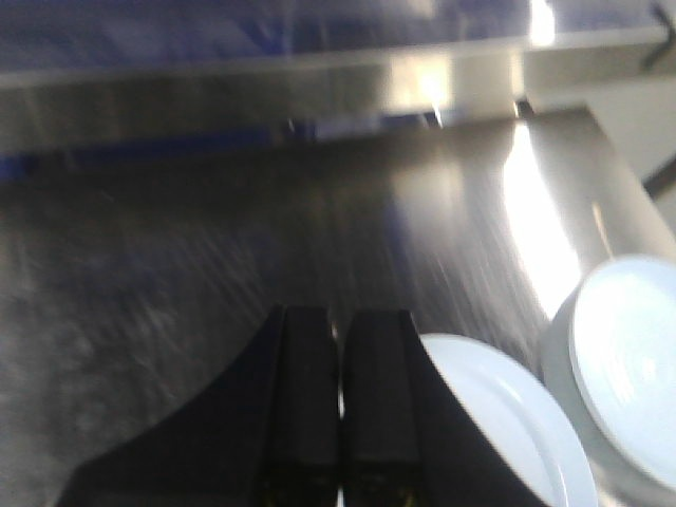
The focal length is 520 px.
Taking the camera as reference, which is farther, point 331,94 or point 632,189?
point 632,189

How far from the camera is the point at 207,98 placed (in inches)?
13.49

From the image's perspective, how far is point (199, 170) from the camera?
1.311ft

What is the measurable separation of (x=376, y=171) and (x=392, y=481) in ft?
1.301

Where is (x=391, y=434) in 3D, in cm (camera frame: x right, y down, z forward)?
(1.0, 3.0, 7.6)

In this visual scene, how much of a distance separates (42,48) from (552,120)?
19.49 inches

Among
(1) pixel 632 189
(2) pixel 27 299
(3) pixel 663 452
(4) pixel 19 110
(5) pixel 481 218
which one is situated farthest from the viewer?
(1) pixel 632 189

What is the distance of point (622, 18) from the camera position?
0.515 meters

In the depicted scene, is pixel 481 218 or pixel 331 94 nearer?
pixel 331 94

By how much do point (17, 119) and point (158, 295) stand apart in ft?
0.446

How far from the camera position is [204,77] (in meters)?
0.327

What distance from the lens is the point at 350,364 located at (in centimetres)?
9.5

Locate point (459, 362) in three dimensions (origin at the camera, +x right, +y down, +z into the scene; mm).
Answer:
(100, 96, 383)

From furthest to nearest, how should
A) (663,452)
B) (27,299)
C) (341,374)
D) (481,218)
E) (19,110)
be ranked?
1. (481,218)
2. (663,452)
3. (27,299)
4. (19,110)
5. (341,374)

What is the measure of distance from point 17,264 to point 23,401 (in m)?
0.091

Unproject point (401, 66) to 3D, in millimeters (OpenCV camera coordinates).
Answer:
(58, -130, 395)

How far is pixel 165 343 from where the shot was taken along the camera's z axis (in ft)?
1.098

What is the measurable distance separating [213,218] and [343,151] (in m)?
0.137

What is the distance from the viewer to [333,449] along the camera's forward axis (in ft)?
0.258

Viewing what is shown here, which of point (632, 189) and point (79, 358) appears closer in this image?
point (79, 358)

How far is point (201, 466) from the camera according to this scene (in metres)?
0.061

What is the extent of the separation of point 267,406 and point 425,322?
332 mm

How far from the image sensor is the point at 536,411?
0.369 meters
